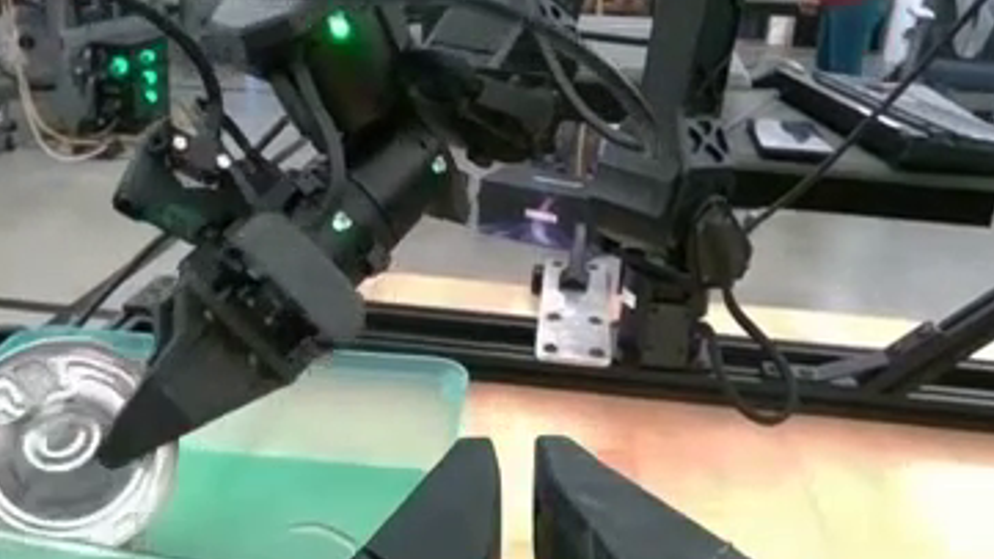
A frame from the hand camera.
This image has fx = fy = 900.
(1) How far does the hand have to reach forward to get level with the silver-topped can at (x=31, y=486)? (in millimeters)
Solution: 225 mm
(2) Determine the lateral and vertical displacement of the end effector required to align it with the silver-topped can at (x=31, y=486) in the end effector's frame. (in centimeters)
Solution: 17.5 cm to the left, 13.8 cm down
